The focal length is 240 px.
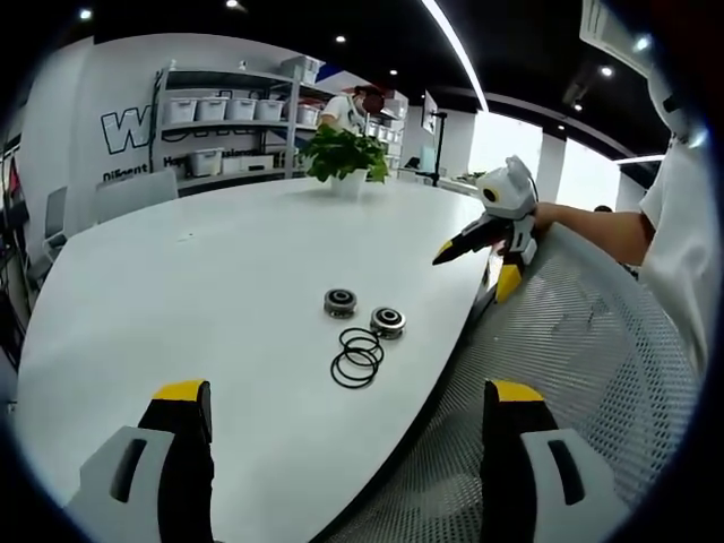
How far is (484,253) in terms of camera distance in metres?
0.58

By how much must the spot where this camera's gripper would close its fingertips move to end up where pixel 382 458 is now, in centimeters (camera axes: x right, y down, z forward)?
(1.7, 8.6, 3.3)

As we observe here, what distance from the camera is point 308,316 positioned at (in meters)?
0.29

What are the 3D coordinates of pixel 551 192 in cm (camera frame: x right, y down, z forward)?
(447.5, -191.6, 391.5)

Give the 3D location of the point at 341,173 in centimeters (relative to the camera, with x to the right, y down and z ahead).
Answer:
(-6.3, -40.1, 87.8)

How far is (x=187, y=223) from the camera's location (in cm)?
55.3

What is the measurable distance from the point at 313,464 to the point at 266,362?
115mm

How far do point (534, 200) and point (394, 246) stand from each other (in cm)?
32.6

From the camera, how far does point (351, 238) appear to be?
54.8 cm

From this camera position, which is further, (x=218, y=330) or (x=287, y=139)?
(x=287, y=139)

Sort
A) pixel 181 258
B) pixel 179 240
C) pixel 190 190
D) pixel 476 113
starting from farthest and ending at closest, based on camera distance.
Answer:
pixel 476 113 > pixel 190 190 > pixel 179 240 > pixel 181 258

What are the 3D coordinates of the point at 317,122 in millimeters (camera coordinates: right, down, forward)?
(-503, -1942, 2563)

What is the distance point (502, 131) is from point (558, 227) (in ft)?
19.51

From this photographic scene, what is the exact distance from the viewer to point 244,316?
27.6 centimetres

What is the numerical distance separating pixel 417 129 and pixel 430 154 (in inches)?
156.24

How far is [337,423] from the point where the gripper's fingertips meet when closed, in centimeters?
9.1

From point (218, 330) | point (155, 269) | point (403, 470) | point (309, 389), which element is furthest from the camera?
point (155, 269)

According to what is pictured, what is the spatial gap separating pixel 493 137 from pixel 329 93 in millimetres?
4086

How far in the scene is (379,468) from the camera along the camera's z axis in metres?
0.14

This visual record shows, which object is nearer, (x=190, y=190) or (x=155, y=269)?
(x=155, y=269)

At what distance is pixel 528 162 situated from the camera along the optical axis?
4.00 metres

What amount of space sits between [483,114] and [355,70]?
3.20 metres

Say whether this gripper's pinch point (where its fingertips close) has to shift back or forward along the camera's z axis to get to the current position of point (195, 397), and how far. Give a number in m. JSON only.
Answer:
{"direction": "back", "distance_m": 0.041}

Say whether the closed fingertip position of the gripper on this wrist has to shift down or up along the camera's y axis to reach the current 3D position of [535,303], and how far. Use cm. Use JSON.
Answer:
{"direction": "up", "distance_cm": 2.6}

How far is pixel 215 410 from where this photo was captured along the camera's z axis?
16.0 cm

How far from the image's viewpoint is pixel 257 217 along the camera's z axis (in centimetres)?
62.6
